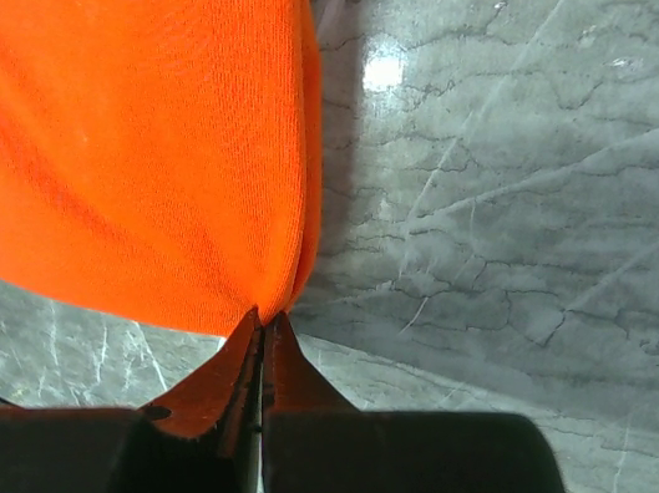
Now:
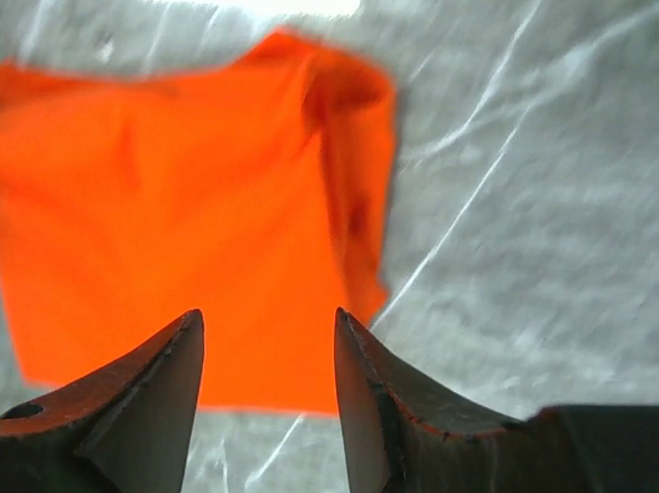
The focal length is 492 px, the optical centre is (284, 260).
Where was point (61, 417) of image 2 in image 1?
on the gripper
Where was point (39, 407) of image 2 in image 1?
on the gripper
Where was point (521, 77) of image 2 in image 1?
out of view
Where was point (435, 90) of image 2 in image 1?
out of view
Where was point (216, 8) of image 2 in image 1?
out of view
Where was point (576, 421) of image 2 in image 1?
on the gripper
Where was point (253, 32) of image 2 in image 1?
out of view
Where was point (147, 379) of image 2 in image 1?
on the gripper
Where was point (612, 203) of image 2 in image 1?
out of view
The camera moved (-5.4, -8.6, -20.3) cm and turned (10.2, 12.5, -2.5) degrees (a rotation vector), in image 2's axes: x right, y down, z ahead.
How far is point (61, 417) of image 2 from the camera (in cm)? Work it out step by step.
In image 1: it moves with the camera, so can't triangulate
Depth by eye ~ 7.0 cm
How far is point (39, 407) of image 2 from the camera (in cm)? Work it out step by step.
In image 1: it moves with the camera, so can't triangulate
Depth by eye ~ 7.7 cm
